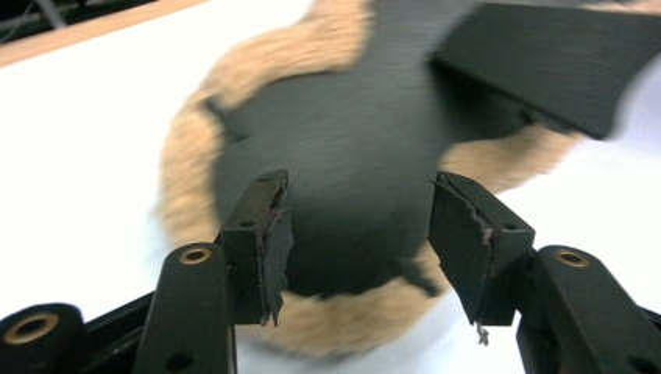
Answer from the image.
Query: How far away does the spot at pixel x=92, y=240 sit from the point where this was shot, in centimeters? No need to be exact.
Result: 17 cm.
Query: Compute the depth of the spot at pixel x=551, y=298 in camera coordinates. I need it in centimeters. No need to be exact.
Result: 6 cm.
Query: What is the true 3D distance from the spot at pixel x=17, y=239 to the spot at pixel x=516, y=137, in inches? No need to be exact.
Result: 10 in.
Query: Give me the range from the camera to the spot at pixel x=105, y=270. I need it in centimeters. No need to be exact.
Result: 16 cm.
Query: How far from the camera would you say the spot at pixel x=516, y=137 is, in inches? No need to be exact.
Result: 7 in.
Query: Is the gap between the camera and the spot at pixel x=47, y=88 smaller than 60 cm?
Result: Yes.
